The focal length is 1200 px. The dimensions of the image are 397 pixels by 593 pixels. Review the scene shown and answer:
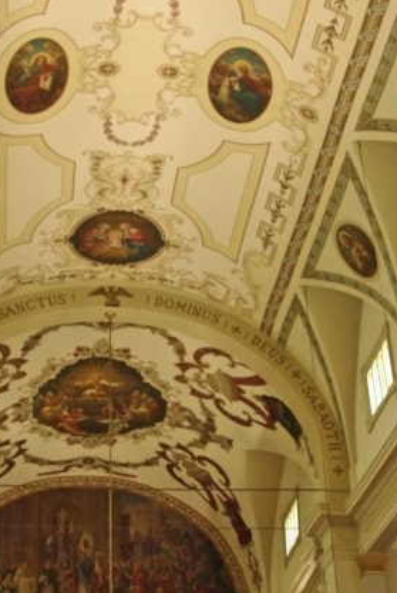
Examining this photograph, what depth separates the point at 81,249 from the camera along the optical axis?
23.5m

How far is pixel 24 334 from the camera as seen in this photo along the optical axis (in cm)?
2515

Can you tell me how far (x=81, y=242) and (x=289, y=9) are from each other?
7329mm

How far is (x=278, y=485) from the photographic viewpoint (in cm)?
3014

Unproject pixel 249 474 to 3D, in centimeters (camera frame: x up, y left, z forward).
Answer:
(-446, -128, 2992)

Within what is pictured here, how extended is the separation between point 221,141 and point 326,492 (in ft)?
24.9

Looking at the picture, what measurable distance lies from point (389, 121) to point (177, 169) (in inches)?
171

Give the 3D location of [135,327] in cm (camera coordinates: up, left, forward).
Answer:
(-67, 134, 2560)

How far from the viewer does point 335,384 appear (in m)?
23.8

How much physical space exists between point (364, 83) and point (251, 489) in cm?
1127

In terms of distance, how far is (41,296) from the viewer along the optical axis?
24.4 metres

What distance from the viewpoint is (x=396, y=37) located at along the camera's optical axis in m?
17.4

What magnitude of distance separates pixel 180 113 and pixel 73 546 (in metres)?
16.7

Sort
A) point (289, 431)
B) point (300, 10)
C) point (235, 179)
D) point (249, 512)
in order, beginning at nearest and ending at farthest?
point (300, 10), point (235, 179), point (289, 431), point (249, 512)

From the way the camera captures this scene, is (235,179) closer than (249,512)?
Yes

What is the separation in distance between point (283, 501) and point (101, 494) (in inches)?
230

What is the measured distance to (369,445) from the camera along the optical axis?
23031 mm

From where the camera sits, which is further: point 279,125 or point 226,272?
point 226,272

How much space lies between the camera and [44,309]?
24328 millimetres

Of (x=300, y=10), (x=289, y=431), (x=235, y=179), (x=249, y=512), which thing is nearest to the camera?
(x=300, y=10)

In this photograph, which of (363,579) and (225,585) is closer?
(363,579)

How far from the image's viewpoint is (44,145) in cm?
2047

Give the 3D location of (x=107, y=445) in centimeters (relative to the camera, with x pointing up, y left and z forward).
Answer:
(-389, 237, 3105)
